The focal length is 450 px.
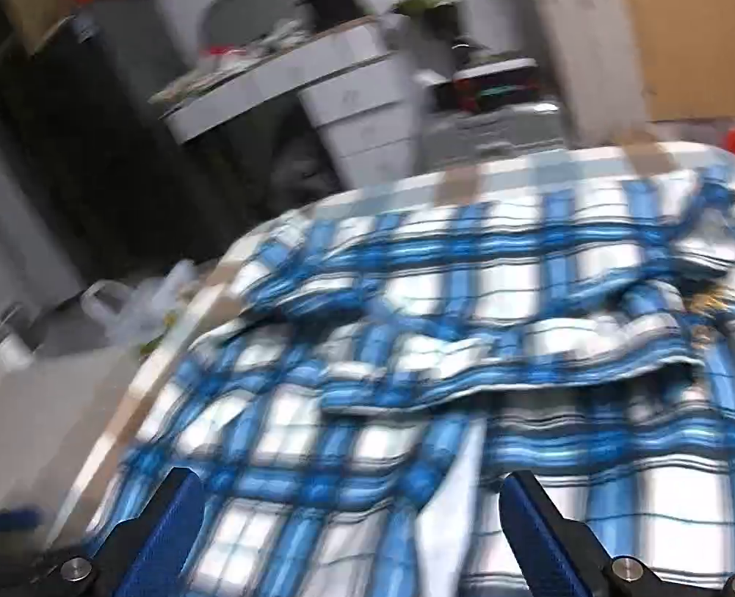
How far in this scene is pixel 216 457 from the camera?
35.6 centimetres

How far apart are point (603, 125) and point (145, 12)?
2.045 metres

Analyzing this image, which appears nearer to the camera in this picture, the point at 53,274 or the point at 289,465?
the point at 289,465

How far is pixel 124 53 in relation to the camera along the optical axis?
5.112 ft

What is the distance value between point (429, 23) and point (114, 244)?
6.314ft

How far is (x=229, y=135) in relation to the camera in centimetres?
187.5

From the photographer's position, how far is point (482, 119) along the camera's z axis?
125.4 centimetres

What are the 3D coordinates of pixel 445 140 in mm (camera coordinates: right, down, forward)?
(240, -492, 1330)

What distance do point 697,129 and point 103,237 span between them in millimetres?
2995

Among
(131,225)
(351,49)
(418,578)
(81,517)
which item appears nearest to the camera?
(418,578)

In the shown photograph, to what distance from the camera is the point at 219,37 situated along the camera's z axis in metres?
1.801

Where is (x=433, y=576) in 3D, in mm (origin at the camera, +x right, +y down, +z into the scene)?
(38, 154, 216)

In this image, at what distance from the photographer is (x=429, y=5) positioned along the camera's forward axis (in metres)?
1.440

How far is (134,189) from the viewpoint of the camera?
6.352ft

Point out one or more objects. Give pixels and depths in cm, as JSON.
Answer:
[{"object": "shirt", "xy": [524, 395], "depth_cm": 29.4}]

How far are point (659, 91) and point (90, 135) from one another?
2.606 m

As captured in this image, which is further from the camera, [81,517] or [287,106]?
[287,106]

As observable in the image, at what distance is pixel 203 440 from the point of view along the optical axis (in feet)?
1.230
